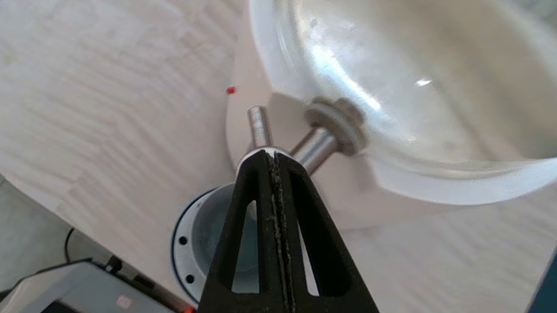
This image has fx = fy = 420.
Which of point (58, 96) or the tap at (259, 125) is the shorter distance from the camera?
tap at (259, 125)

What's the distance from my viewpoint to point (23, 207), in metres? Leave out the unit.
1.097

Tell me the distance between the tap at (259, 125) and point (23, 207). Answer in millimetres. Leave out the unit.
1176

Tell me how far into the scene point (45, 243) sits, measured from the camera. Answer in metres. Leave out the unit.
1.082

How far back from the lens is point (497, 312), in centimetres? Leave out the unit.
45.3

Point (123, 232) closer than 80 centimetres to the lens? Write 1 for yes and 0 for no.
1

